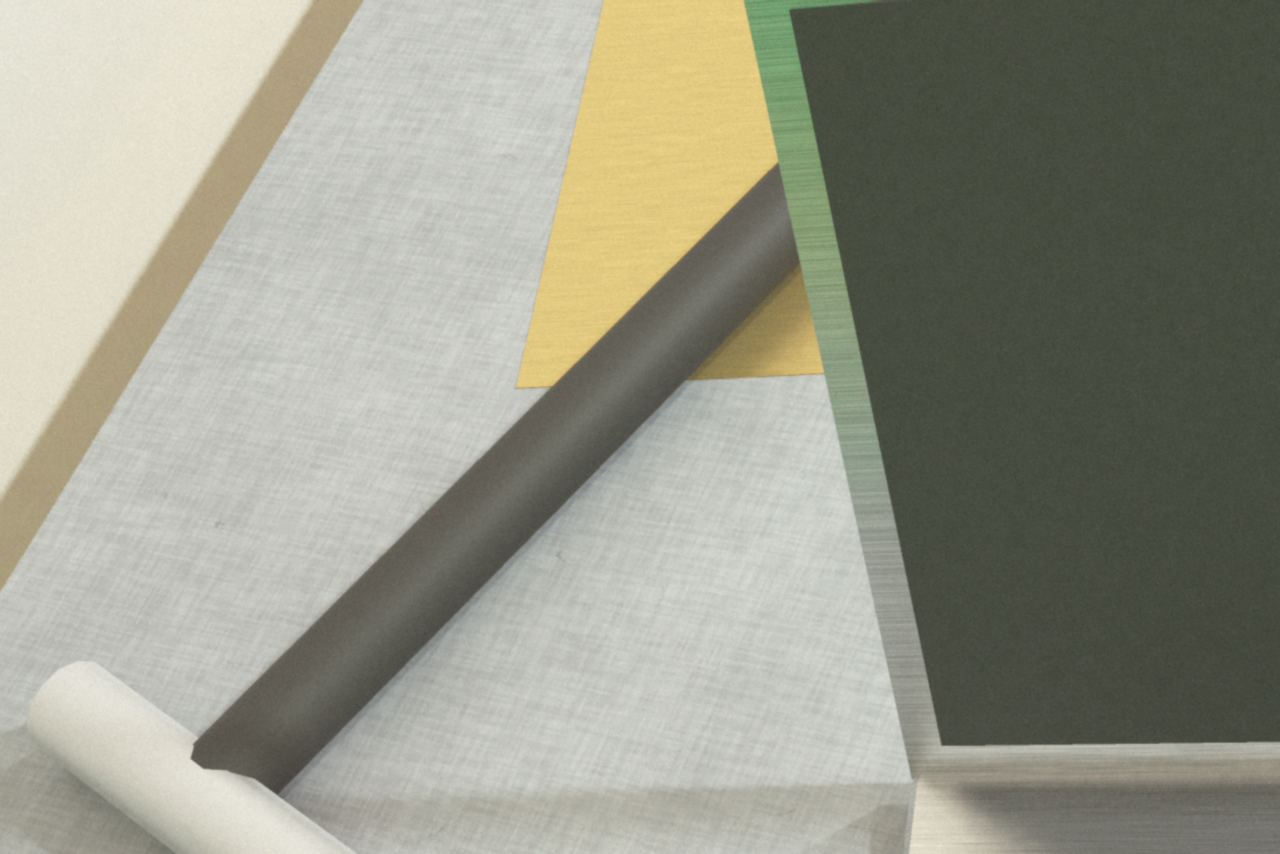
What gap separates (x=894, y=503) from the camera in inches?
28.02

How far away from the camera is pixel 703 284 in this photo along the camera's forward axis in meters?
0.862

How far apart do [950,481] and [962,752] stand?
0.082 m

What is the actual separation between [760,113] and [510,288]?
0.091m

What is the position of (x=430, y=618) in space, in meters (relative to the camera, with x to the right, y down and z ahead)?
(-0.054, 0.049, 0.825)

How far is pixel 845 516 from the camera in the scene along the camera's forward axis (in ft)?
2.726

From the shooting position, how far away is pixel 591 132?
0.947m

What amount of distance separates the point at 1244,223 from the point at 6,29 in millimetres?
449

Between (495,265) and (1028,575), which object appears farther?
(495,265)

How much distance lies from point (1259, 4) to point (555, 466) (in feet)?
0.917

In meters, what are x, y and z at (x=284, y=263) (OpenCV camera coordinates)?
(-0.105, -0.048, 0.946)

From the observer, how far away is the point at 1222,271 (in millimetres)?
656

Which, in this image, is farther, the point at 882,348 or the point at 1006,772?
the point at 1006,772

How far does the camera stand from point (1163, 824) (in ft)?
2.409

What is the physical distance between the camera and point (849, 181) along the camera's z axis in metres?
0.663

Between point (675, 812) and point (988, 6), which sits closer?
point (988, 6)

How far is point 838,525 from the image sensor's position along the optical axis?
83.0 cm

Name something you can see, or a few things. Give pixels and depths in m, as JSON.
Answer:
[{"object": "hammer", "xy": [413, 575], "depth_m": 0.823}]
